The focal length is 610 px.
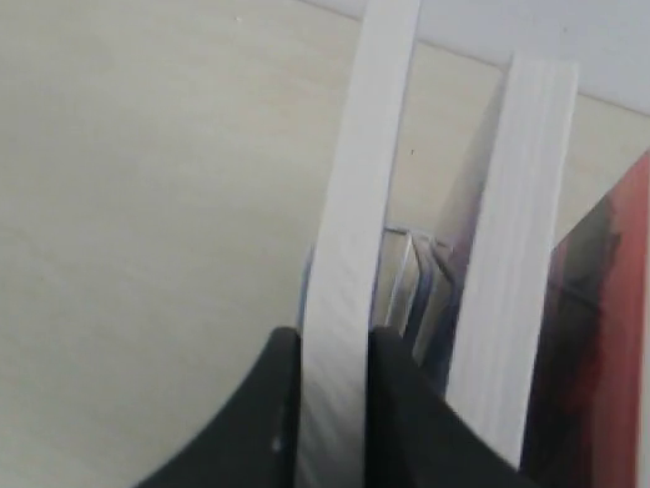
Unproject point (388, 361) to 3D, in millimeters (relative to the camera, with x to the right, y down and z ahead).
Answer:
(11, 19, 103)

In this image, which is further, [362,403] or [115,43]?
[115,43]

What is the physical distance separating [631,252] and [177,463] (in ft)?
0.395

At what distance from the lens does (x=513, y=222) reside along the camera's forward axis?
0.144m

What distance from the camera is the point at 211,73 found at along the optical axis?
0.409 meters

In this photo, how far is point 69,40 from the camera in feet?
1.370

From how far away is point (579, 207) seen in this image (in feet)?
1.230

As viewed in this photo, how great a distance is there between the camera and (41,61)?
1.349 feet

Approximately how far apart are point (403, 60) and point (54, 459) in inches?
11.52

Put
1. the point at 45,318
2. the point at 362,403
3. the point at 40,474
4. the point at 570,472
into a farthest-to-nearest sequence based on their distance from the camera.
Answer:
the point at 45,318 → the point at 40,474 → the point at 570,472 → the point at 362,403

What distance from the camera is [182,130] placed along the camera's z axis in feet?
1.290

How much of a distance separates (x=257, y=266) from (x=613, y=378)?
0.797ft

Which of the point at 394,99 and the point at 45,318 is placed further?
the point at 45,318

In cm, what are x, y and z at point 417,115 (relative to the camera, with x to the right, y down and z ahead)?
(6.1, -8.4, 39.8)

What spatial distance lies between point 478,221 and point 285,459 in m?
0.082

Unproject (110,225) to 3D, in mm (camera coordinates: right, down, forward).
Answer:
(-128, -11, 370)

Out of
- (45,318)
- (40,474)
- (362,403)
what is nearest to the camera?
(362,403)

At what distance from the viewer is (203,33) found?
42.1cm

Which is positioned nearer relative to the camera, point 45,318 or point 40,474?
point 40,474

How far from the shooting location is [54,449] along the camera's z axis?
0.326 metres

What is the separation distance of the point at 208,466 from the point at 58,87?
1.278 feet

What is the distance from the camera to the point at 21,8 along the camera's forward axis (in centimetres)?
42.7

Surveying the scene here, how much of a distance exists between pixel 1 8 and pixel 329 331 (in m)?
0.433
